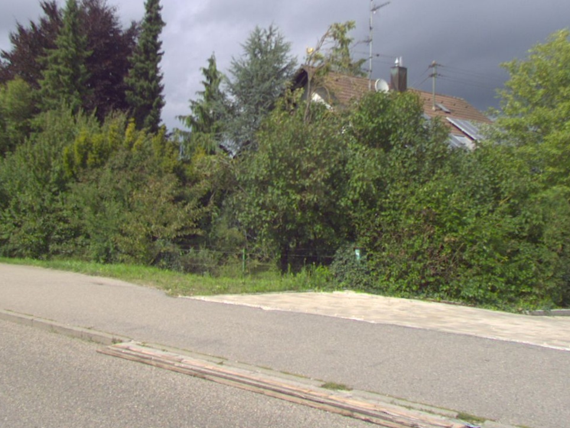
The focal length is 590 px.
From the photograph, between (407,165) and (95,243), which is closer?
(407,165)

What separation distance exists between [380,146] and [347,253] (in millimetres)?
2643

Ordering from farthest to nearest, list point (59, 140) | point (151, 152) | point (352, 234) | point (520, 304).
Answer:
point (151, 152), point (59, 140), point (352, 234), point (520, 304)

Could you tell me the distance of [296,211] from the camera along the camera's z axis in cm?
1194

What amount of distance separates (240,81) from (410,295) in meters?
15.7

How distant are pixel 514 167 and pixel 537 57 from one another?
5831mm

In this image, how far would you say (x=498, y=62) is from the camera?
17.7m

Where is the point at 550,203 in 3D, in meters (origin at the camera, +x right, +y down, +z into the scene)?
(6.08, -0.26, 14.53)

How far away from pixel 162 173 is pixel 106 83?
1617 cm

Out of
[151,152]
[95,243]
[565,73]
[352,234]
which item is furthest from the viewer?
[151,152]

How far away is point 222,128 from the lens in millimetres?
29265

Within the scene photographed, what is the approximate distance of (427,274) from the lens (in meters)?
11.9

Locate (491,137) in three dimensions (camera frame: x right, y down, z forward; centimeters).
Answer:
(568, -208, 1717)

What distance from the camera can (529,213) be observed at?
518 inches

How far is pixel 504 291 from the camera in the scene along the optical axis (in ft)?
39.7

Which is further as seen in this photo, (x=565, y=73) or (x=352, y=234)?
(x=565, y=73)

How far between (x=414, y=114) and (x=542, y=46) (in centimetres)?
488

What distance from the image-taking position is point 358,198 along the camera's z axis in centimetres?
1281

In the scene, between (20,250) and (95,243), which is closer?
(95,243)

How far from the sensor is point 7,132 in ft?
95.6

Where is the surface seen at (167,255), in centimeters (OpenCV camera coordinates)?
(-305, 104, 1499)

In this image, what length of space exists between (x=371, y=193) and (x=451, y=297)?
245 cm

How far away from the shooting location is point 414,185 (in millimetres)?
12467
